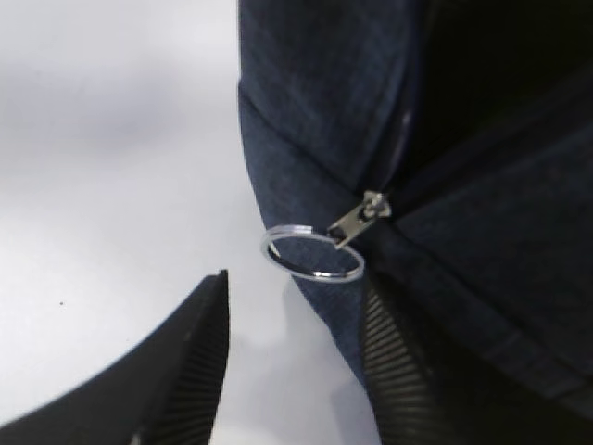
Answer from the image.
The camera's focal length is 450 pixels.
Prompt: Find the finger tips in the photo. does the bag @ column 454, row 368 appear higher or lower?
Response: Lower.

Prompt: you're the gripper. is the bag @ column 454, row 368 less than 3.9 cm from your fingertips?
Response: Nope.

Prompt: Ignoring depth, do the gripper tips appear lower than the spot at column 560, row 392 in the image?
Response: Nope.

